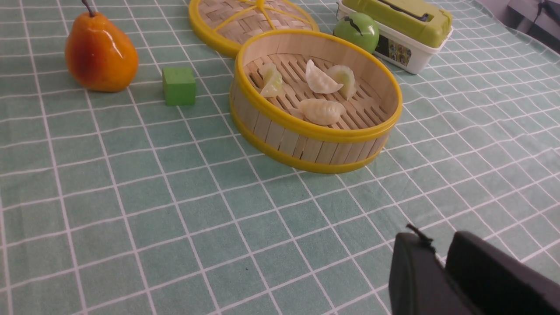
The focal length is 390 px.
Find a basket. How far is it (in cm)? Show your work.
Location: (335, 148)
Endpoints: (235, 70), (389, 132)
Size in the image = √((389 − 235)² + (132 − 70)²) = 166 px
Real size ≈ 19.9 cm
Depth = focal length × real size / size in the image = 390 × 19.9 / 166 = 46.8 cm
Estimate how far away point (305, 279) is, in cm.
37.8
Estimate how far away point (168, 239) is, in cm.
37.1
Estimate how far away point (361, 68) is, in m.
0.569
